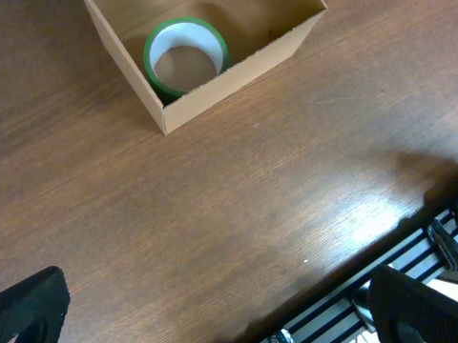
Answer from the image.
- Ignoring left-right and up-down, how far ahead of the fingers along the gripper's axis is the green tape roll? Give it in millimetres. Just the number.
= 312
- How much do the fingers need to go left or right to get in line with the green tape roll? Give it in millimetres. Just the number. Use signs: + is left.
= 38
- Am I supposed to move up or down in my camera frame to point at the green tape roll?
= up
